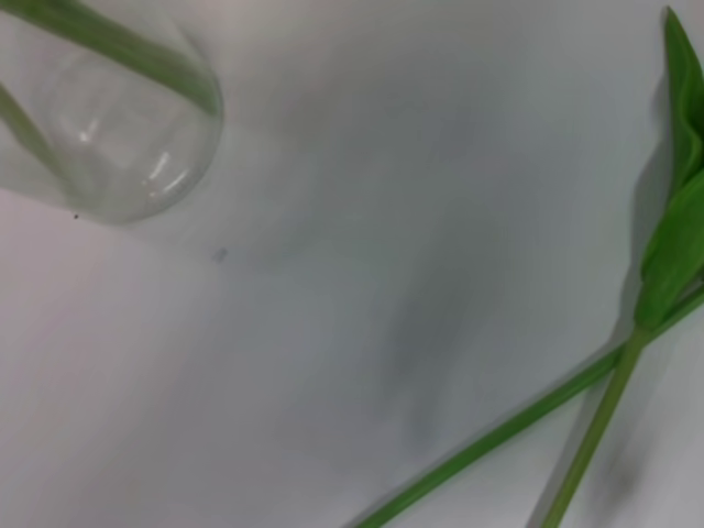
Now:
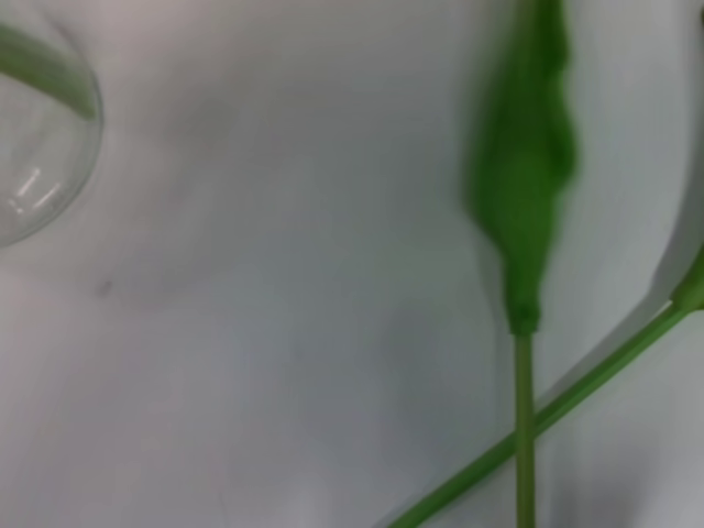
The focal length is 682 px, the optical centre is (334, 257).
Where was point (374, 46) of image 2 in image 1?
[453, 58]
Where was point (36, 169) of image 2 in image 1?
[165, 153]
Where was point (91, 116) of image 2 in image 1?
[214, 113]
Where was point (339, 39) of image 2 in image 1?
[423, 51]
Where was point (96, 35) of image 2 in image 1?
[220, 46]
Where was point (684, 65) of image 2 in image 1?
out of view
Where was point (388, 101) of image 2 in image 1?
[463, 106]
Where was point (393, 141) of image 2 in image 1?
[466, 141]
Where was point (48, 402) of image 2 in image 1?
[171, 347]
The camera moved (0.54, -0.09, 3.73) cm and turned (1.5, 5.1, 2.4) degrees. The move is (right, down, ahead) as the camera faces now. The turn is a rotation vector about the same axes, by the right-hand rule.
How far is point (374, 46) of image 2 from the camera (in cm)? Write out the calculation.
In image 1: (453, 58)
Lens distortion: small
With the camera's turn undone = (453, 58) rotated by (-1.5, -5.1, -2.4) degrees = (383, 76)
Disparity in y = 76 - 46 = 30 px
Pixels from centre = 76 - 257 = -181 px
Depth = (focal length · move down - pixels from centre · move ahead) / disparity = (682 · (-0.09) - (-181) · 3.73) / 30 = (-61.38 - (-675.13)) / 30 = 613.75 / 30 = 20.5 cm
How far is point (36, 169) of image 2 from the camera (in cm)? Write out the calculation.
In image 1: (165, 153)
Lens distortion: small
With the camera's turn undone = (165, 153) rotated by (-1.5, -5.1, -2.4) degrees = (96, 177)
Disparity in x = 96 - 36 = 60 px
Pixels from centre = 96 - 334 = -238 px
Depth = (focal length · move right - pixels from centre · move ahead) / disparity = (682 · 0.54 - (-238) · 3.73) / 60 = (368.28 - (-887.74)) / 60 = 1256.02 / 60 = 20.9 cm
